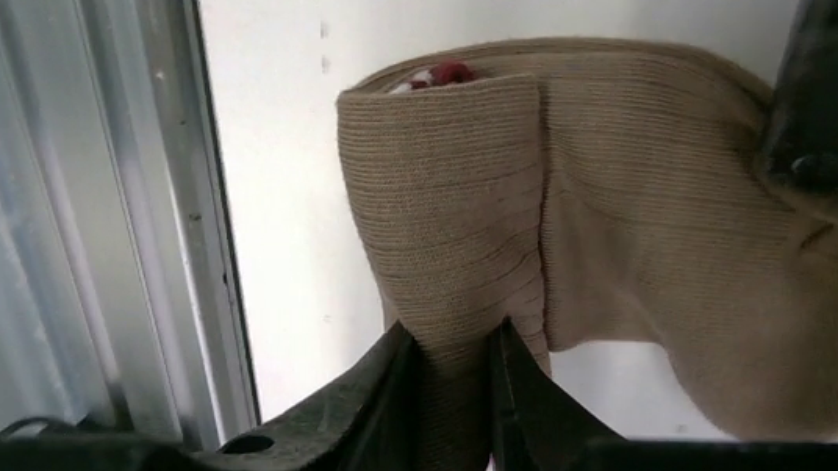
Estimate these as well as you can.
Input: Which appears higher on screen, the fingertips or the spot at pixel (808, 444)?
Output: the fingertips
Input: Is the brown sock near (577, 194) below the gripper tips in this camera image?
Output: no
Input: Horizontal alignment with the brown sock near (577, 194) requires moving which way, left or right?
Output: right
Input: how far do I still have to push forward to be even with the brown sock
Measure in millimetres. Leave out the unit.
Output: 16
